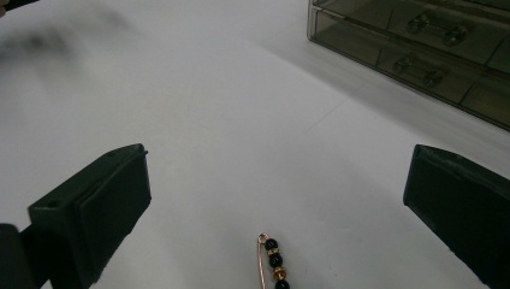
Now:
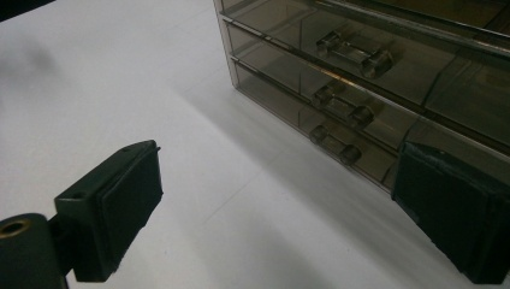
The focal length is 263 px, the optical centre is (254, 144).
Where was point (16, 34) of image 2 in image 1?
out of view
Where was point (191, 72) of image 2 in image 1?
[263, 29]
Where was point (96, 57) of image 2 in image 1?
[168, 17]
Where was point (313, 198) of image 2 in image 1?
[398, 116]
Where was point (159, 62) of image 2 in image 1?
[229, 21]
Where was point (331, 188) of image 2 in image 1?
[413, 110]
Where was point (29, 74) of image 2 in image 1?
[106, 29]
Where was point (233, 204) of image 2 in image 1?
[329, 121]
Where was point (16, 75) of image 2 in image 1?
[94, 30]
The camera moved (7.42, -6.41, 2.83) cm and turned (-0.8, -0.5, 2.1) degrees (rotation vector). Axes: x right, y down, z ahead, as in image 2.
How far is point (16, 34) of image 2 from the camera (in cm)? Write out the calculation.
In image 1: out of view, so can't triangulate
Estimated depth ≈ 37.8 cm
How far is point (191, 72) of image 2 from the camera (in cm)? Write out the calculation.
In image 1: (263, 29)
Lens distortion: small
Corrected for the turn = (263, 29) rotated by (0.8, 0.5, -2.1) degrees = (261, 24)
Parallax in x = 261 - 191 = 70 px
Pixels from centre = 261 - 254 = 7 px
Depth = (focal length × move right - pixels from centre × move ahead) / parallax = (263 × 7.42 - 7 × 2.83) / 70 = (1951.46 - 19.81) / 70 = 1931.65 / 70 = 27.6 cm
